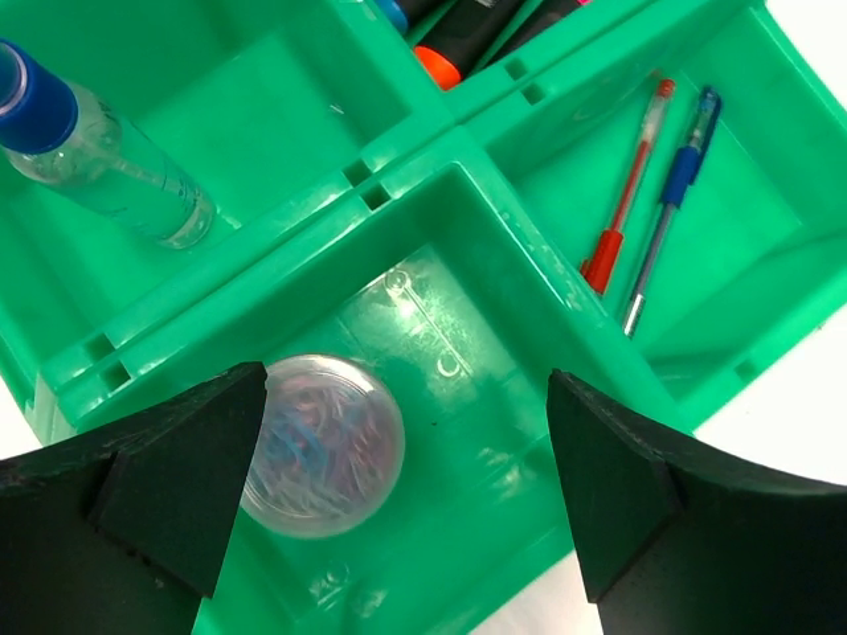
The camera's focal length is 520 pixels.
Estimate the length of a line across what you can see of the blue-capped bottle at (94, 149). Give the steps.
True span ≈ 2.8 cm
Opposite edges: (66, 196), (117, 114)
Span in pixels = √((117 − 66)² + (196 − 114)²) = 97 px
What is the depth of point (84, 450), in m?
0.085
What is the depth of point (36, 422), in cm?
16.8
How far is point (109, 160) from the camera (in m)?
0.150
